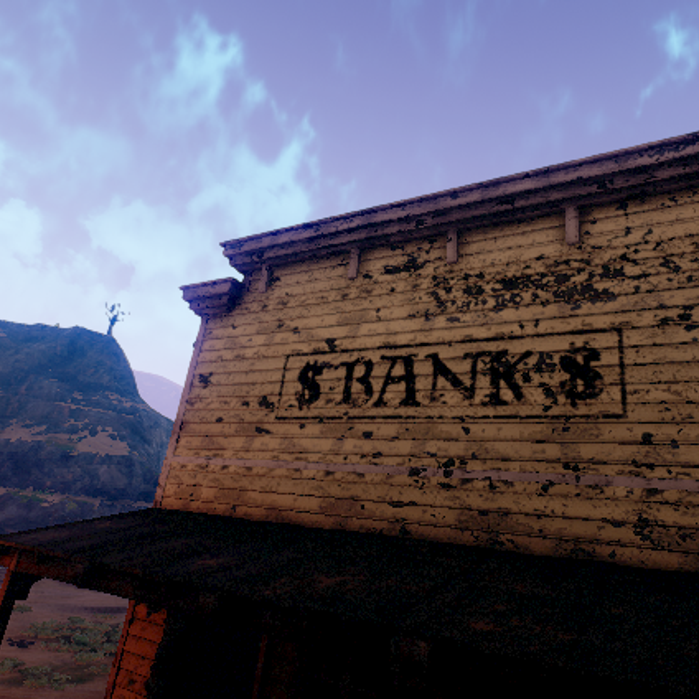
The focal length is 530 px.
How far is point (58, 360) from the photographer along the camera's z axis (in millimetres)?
58808

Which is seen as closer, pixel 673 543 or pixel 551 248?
pixel 673 543

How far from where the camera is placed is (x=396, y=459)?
272 inches

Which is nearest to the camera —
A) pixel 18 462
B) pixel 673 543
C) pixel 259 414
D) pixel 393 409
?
pixel 673 543

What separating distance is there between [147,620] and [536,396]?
658 centimetres

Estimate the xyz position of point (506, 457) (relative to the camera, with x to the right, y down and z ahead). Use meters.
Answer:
(1.84, 1.24, 6.09)

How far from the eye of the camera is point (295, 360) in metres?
8.46

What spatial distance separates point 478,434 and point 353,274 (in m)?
3.27

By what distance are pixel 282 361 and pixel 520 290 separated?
3922 millimetres

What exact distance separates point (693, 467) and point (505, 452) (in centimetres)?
191

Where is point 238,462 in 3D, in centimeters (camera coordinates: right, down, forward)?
(-166, 170, 841)

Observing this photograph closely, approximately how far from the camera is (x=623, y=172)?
608cm

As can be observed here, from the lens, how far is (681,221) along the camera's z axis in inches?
226

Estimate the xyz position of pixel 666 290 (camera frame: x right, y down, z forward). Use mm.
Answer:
(3593, -664, 5638)

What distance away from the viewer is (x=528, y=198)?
22.2 ft

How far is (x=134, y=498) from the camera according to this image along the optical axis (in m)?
39.7

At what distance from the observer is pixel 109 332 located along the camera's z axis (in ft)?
215

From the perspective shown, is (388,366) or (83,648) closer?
(388,366)

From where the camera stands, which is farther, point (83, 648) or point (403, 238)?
point (83, 648)

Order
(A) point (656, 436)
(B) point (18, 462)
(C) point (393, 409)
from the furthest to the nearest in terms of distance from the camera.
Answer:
(B) point (18, 462), (C) point (393, 409), (A) point (656, 436)

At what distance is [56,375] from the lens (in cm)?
5597

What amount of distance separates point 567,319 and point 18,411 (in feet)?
163

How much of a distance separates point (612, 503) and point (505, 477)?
45.3 inches
